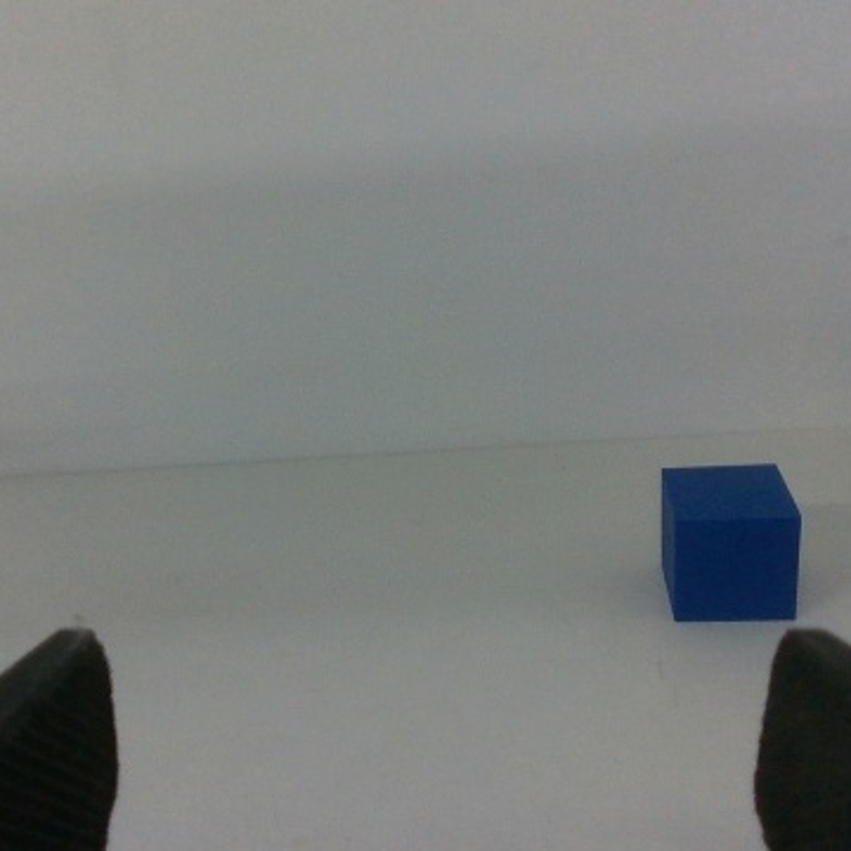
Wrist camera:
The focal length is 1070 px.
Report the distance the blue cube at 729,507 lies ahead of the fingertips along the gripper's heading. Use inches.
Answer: 12.2 in
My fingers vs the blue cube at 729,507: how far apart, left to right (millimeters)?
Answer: right 138 mm
